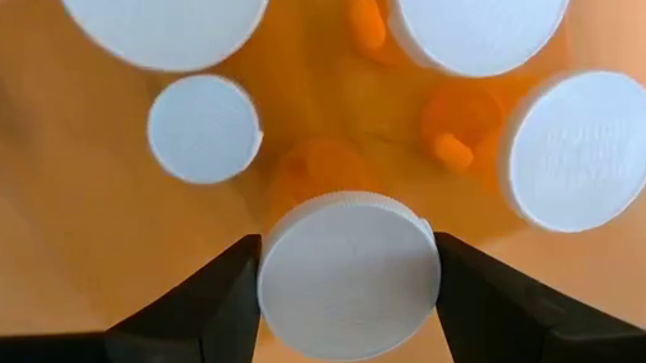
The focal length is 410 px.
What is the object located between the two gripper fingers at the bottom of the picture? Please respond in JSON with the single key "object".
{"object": "orange bottle with a white cap"}
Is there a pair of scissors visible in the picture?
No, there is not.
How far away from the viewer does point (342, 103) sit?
Point (342, 103) sits about 16.3 centimetres away.
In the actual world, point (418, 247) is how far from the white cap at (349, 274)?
They're about 1.7 centimetres apart.
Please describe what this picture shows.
Several translucent orange containers with round white caps are seen from above on a brownish-orange surface, with one of them held between the black fingers of a gripper.
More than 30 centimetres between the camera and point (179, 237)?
nope
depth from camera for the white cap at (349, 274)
Roughly 9.5 centimetres.
